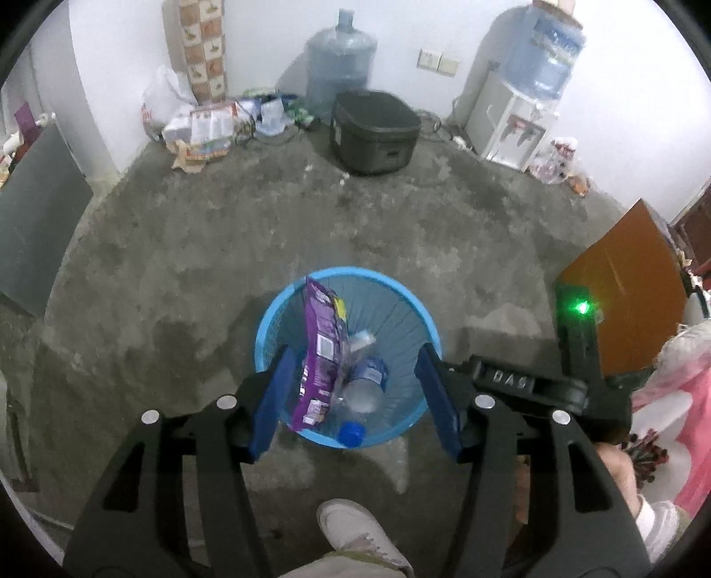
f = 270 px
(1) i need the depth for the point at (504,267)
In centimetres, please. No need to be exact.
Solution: 74 cm
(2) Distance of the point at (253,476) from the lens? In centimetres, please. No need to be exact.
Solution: 42 cm
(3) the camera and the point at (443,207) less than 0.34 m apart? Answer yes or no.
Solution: no
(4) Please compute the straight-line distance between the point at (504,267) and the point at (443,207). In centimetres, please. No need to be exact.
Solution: 27 cm
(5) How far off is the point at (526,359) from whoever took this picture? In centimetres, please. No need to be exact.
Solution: 61 cm
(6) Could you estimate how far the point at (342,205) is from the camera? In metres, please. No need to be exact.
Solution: 0.75 m
